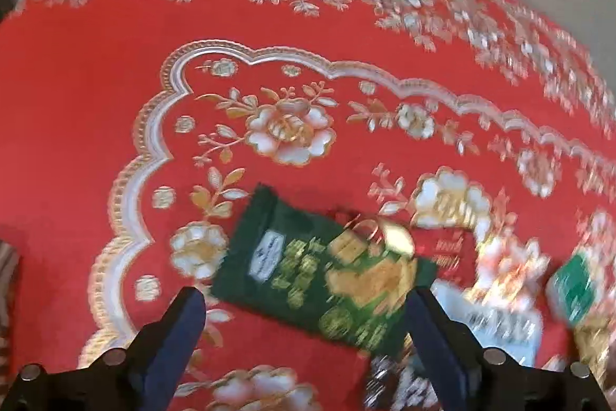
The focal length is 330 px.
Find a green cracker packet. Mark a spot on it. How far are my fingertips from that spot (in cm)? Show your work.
Where the fingertips would meet: pixel (303, 289), depth ≈ 13.1 cm
Green cracker packet: pixel (292, 264), depth ≈ 13.4 cm
Ahead = object depth - fingertip depth = 13.4 - 13.1 = 0.3 cm
Right of the fingertips ≈ -0.5 cm
Down from the fingertips ≈ -1.0 cm
Straight-line distance = √(ahead² + right² + down²) = √(0.3² + (-0.5)² + (-1.0)²) = 1.2 cm
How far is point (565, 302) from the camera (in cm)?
15.5
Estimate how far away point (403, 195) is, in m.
0.18
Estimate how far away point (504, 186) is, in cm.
20.0
